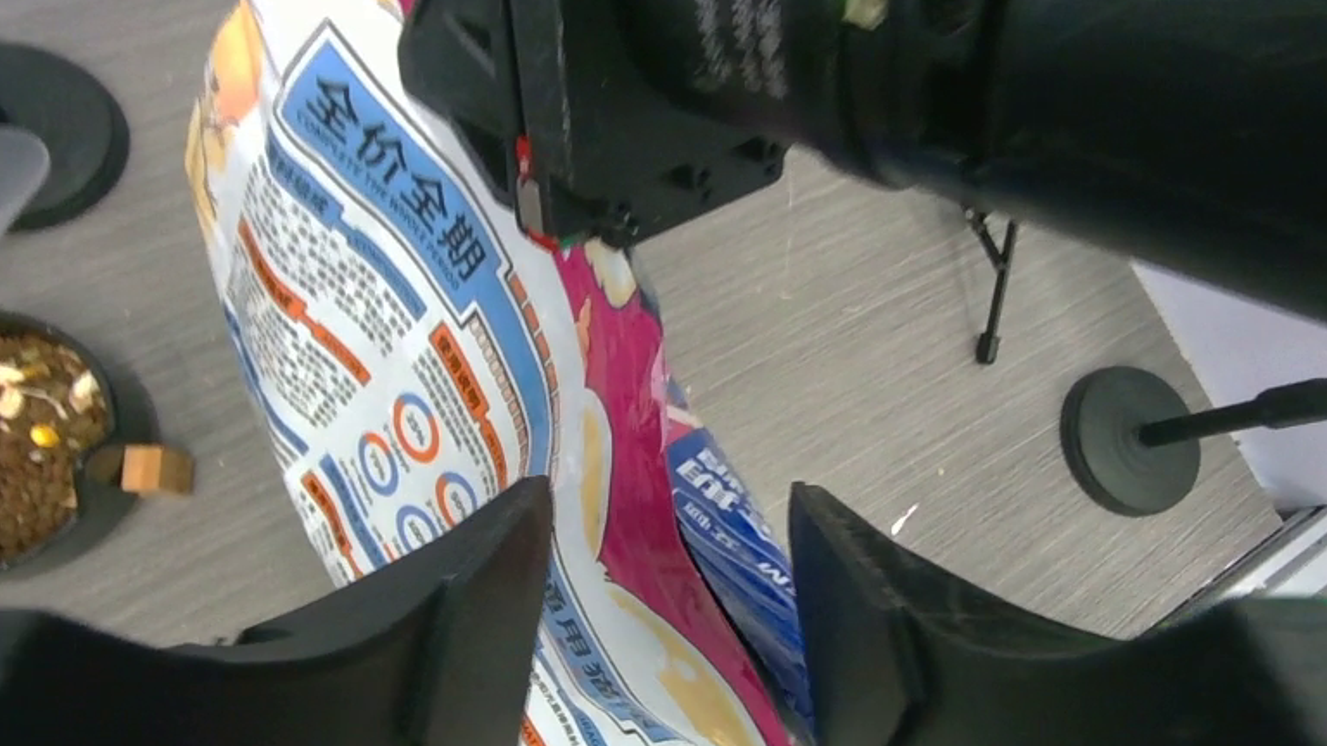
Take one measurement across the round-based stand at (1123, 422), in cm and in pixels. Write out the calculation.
True span ≈ 10.7 cm
Opposite edges: (1107, 368), (1150, 513)
Span in pixels = √((1150 - 1107)² + (513 - 368)²) = 151 px
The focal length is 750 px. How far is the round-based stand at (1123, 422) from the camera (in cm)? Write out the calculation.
Depth = focal length · true span / span in pixels = 750 · 10.7 / 151 = 53.1 cm
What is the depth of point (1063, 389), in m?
0.54
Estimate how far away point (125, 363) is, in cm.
40.2
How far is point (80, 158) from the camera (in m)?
0.41
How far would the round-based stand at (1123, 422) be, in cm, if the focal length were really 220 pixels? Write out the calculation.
Depth = focal length · true span / span in pixels = 220 · 10.7 / 151 = 15.6 cm
